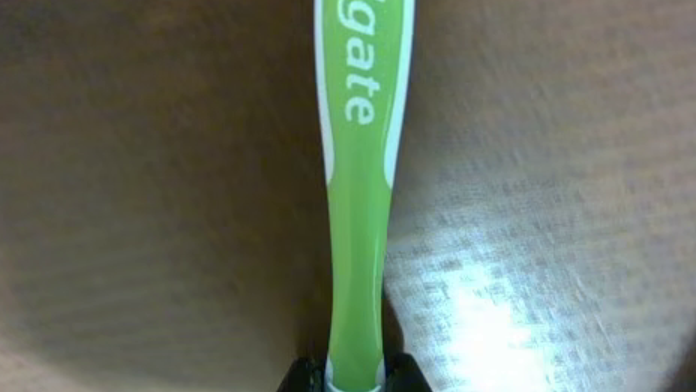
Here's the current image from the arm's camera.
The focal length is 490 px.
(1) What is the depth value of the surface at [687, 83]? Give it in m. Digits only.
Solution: 0.08
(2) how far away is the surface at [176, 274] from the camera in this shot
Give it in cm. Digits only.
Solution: 9
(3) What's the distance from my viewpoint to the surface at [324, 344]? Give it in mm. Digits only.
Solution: 93
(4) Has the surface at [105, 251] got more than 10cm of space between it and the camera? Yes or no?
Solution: no
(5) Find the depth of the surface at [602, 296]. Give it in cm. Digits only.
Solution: 9
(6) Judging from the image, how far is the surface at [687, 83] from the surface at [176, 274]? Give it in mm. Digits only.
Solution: 93
